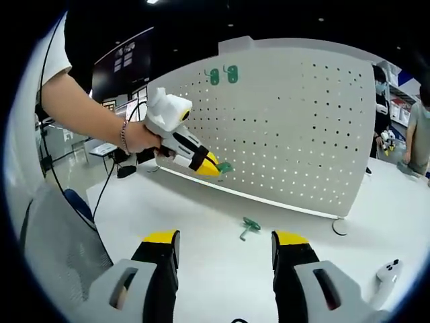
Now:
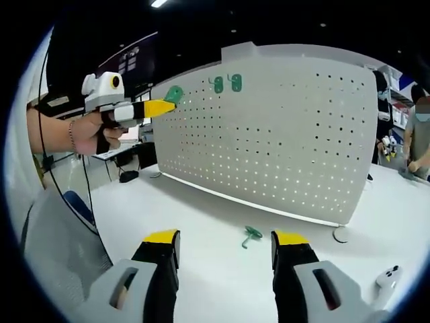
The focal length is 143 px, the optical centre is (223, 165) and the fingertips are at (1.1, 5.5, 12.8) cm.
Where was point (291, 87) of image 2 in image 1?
[287, 78]
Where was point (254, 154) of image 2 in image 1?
[251, 145]
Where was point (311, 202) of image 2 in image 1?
[309, 194]
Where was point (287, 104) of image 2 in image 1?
[284, 95]
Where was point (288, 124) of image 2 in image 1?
[285, 114]
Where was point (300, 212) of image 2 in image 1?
[299, 204]
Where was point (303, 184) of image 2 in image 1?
[301, 175]
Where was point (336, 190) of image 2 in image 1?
[335, 181]
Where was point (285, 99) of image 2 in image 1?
[281, 90]
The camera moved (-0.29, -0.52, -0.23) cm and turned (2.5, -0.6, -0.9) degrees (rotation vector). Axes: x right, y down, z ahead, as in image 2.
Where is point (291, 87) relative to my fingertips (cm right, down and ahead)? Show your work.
Match in image 1: (287, 78)
Lens distortion: too large to triangulate
Depth ≈ 23.1 cm
Right of the camera ≈ 13.7 cm
Down from the camera ≈ -15.5 cm
From the fingertips = (right, down, depth) − fingertips = (13.7, -15.5, 23.1) − (1.1, 5.5, 12.8) = (12.6, -21.0, 10.3) cm
Would the fingertips close on that exact spot? no
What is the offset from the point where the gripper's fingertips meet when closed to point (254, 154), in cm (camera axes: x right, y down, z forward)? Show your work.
Match in image 1: (251, 145)
Lens distortion: small
With the camera's turn undone = (251, 145) rotated by (-2.5, 0.6, 0.9) degrees = (253, 152)
Disparity in y = 152 − 154 = -2 px, too small to triangulate
Depth ≈ 32.8 cm
Right of the camera ≈ 7.3 cm
Down from the camera ≈ -2.6 cm
From the fingertips = (right, down, depth) − fingertips = (7.3, -2.6, 32.8) − (1.1, 5.5, 12.8) = (6.2, -8.1, 20.0) cm
Would the fingertips close on that exact spot? no
